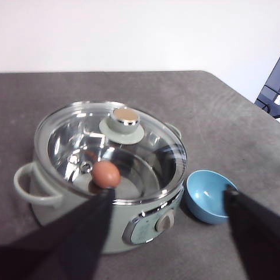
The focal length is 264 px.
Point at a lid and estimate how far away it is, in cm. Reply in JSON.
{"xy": [125, 123], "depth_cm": 39.2}
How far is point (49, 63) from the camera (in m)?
0.827
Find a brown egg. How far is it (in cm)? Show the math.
Pixel: (105, 174)
Edge pixels: (91, 174), (119, 174)
Size in pixels = 119 - 91 = 28 px
Physical size ≈ 5.0 cm
Depth = focal length × physical size / size in pixels = 264 × 5.0 / 28 = 47.1 cm
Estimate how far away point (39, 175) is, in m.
0.357
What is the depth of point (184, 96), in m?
0.983
